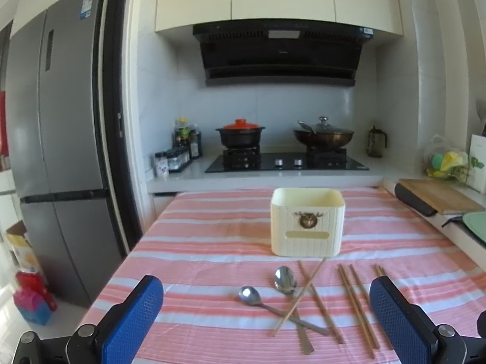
the cream utensil holder seen at x=306, y=218 how wide
(1) 22.0 cm
(2) 30.9 cm
(3) 15.7 cm
3
distance camera the fridge
(1) 76.4 cm
(2) 122.3 cm
1
Estimate the camera's range to the cream utensil holder seen at x=306, y=218.
(1) 18.7 cm
(2) 30.9 cm
(3) 51.0 cm
3
Give me the depth of the wooden chopstick seen at x=321, y=263.
(1) 50.7 cm
(2) 29.7 cm
1
